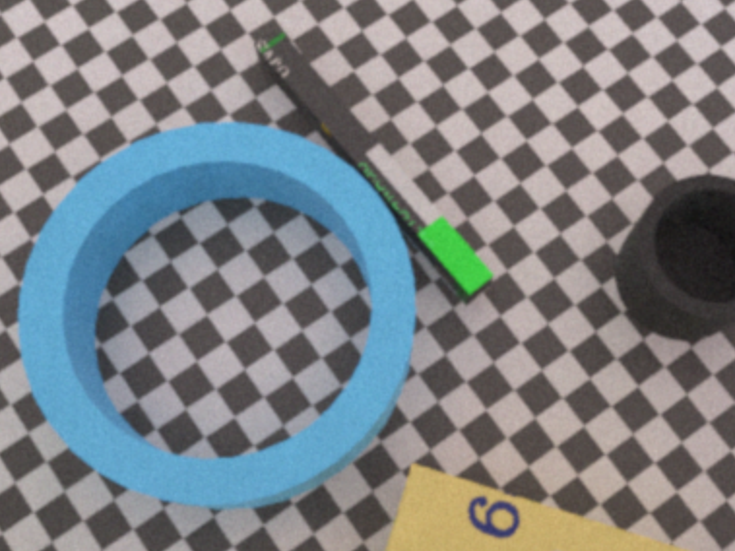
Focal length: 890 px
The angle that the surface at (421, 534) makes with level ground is 0 deg.
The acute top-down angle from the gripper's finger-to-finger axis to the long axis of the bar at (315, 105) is 52 deg.
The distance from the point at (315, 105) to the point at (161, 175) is 5 centimeters.
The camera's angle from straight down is 17 deg.
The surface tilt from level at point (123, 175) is 0 deg.
